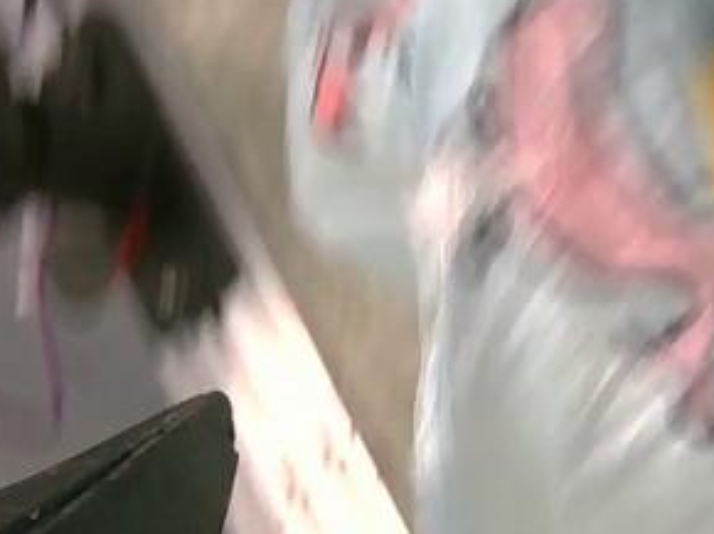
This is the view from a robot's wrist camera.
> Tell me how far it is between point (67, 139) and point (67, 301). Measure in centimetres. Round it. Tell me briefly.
The real-world distance between point (67, 139) and point (67, 301) is approximately 12 centimetres.
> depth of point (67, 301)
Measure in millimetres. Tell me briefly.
Point (67, 301) appears at a camera distance of 582 millimetres.
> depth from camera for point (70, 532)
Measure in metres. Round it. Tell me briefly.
From the viewpoint of this photo, point (70, 532) is 0.10 metres away.
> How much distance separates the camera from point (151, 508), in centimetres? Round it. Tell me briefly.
Point (151, 508) appears at a camera distance of 12 centimetres.
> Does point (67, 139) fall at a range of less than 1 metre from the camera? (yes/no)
yes
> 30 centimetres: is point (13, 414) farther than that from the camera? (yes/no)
yes
